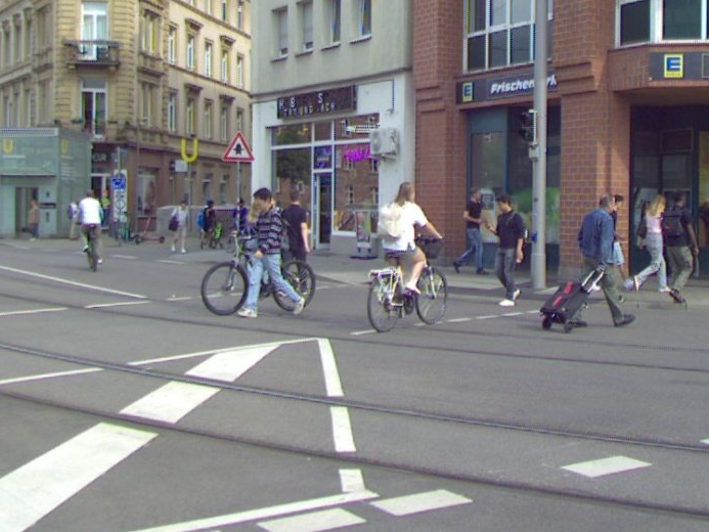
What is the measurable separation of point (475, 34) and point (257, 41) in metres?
9.23

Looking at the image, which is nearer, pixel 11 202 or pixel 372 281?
pixel 372 281

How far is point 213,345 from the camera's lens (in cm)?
1077

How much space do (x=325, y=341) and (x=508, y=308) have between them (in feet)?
15.6

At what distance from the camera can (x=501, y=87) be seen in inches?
850

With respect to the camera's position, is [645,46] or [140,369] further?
[645,46]

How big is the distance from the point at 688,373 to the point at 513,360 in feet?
5.43

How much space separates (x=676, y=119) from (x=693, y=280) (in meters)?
4.00

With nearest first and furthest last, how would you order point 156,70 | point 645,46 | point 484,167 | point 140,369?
point 140,369 < point 645,46 < point 484,167 < point 156,70

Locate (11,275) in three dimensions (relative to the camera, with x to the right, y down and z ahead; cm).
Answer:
(-678, 18, 2022)

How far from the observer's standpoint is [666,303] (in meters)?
16.6

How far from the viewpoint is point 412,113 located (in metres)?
24.0

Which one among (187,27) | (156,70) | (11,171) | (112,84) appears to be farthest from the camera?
(187,27)

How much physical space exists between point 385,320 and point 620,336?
300cm

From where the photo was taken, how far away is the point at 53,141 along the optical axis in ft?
138

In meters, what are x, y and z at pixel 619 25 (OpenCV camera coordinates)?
(5.02, -4.39, 18.94)

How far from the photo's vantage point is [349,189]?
30.5 metres

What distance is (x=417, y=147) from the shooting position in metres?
24.1

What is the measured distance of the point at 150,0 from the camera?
50125 millimetres

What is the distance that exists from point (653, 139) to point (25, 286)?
15.7 m

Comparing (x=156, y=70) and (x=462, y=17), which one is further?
(x=156, y=70)

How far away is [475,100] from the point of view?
22449 mm

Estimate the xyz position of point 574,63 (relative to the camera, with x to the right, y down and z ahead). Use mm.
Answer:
(4198, -3710, 19123)
